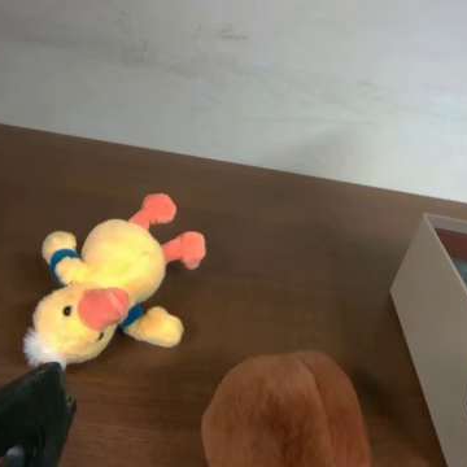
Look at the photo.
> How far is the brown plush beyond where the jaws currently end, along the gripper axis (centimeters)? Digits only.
6.1
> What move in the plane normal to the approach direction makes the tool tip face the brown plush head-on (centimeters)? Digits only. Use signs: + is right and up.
[+0.3, -8.5]
